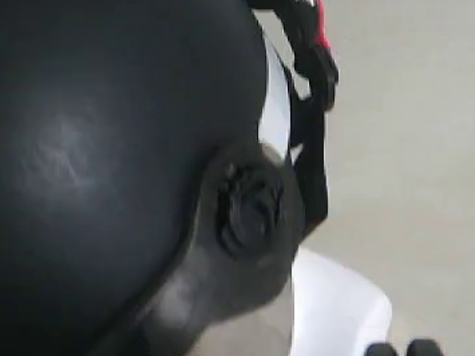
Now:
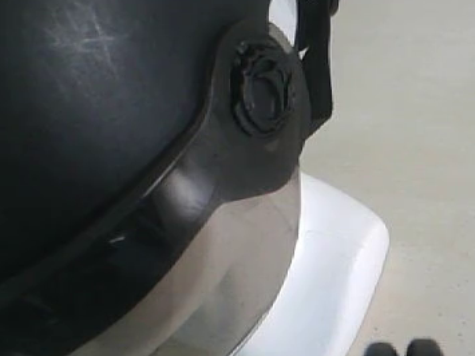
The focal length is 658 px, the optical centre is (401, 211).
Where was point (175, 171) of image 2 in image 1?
[158, 305]
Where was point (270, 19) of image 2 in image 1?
[261, 138]
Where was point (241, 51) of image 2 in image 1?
[229, 175]
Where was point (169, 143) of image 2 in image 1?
[151, 278]
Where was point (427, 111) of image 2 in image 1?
[430, 178]
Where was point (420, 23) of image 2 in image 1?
[422, 88]
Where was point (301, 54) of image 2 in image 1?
[295, 155]
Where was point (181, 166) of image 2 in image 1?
[164, 299]
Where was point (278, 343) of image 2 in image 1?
out of view
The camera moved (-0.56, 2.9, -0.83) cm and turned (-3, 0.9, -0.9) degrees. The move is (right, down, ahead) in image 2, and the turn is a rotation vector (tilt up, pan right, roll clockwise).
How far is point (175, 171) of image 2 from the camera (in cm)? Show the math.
Match in image 1: (158, 305)
Lens distortion: small
Without the rotation = (158, 305) rotated by (3, -0.9, 0.9) degrees = (146, 267)
Disparity in y = 267 - 171 = 96 px
Pixels from centre = 267 - 211 = 56 px
Depth = (focal length * move down - pixels from centre * move ahead) / disparity = (658 * 2.9 - 56 * (-0.83)) / 96 = (1908.2 - (-46.48)) / 96 = 1954.68 / 96 = 20.4 cm
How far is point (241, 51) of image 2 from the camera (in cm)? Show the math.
Match in image 1: (229, 175)
Lens distortion: small
Without the rotation = (229, 175) rotated by (3, -0.9, 0.9) degrees = (218, 137)
Disparity in y = 137 - 51 = 86 px
Pixels from centre = 137 - 211 = -74 px
Depth = (focal length * move down - pixels from centre * move ahead) / disparity = (658 * 2.9 - (-74) * (-0.83)) / 86 = (1908.2 - 61.42) / 86 = 1846.78 / 86 = 21.5 cm
